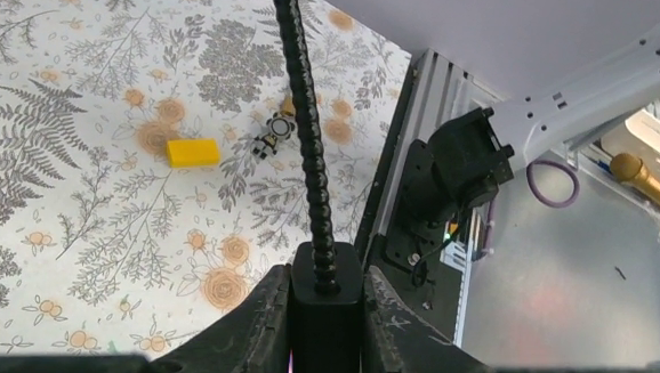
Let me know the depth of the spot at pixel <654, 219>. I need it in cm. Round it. 85
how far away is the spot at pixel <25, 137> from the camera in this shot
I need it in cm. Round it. 45
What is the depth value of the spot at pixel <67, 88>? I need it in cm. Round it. 50
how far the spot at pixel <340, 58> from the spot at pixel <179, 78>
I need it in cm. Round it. 24
